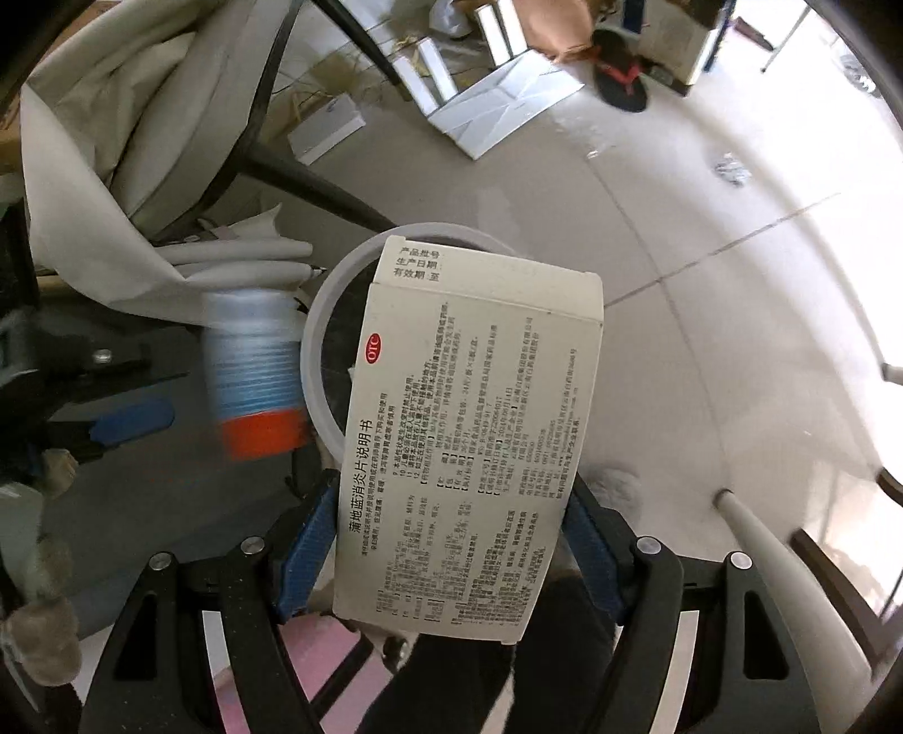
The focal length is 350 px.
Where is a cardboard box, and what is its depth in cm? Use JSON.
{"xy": [474, 370], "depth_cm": 10.1}
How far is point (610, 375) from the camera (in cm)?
49.1
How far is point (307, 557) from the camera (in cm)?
7.9
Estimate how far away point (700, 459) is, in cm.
45.9
